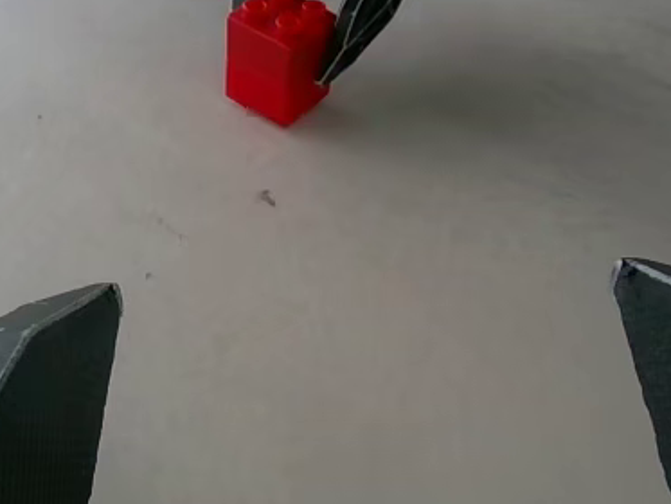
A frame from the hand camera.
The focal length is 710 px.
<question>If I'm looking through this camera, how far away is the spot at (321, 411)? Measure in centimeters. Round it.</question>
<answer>It's 19 cm away.</answer>
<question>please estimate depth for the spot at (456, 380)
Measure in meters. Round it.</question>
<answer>Its depth is about 0.20 m.</answer>
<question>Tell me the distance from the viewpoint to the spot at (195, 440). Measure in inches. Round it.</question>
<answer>Looks like 7 in.</answer>
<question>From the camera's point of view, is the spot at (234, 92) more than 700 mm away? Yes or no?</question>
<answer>no</answer>
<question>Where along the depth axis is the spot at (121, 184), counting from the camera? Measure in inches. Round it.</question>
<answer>Approximately 10 in.</answer>
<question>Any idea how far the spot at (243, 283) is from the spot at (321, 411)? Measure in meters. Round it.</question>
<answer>~0.05 m</answer>
